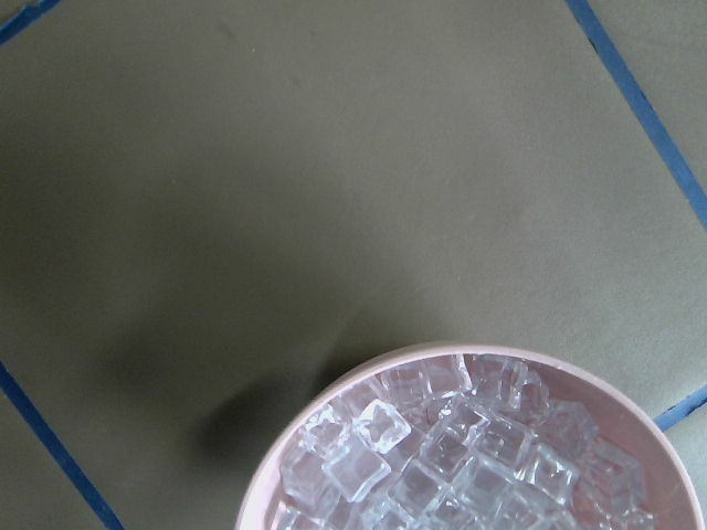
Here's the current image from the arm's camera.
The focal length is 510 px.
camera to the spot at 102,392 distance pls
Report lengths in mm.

Depth: 312 millimeters.

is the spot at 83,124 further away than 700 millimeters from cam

No.

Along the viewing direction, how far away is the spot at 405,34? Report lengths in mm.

It's about 290 millimeters away.

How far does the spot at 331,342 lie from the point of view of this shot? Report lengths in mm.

Its depth is about 307 millimeters.

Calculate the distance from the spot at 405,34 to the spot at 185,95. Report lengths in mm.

approx 131 millimeters

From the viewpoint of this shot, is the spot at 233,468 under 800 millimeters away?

Yes.

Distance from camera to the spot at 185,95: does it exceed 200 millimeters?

Yes.

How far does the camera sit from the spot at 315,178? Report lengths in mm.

299 millimeters from the camera.

